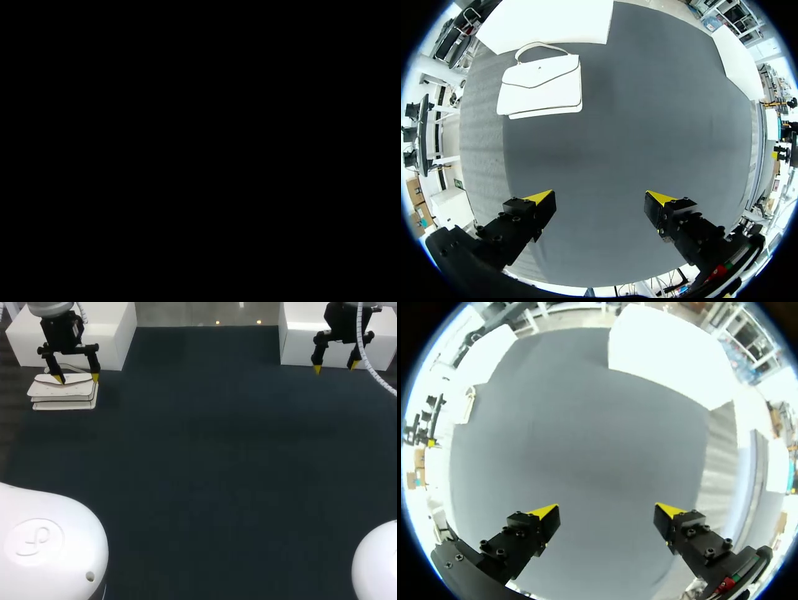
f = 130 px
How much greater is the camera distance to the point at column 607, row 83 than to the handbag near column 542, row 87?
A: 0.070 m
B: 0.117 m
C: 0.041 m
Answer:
A
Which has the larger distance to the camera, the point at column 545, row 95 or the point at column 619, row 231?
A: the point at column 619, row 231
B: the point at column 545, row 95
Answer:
A
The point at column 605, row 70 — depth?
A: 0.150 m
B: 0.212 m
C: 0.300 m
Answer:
C
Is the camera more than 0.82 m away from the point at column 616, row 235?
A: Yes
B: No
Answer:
B
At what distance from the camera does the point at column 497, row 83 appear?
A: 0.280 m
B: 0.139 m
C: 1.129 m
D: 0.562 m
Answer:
A
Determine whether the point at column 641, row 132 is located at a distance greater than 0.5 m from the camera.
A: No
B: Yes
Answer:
A
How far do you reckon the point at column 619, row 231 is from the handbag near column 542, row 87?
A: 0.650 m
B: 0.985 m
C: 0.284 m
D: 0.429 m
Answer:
D
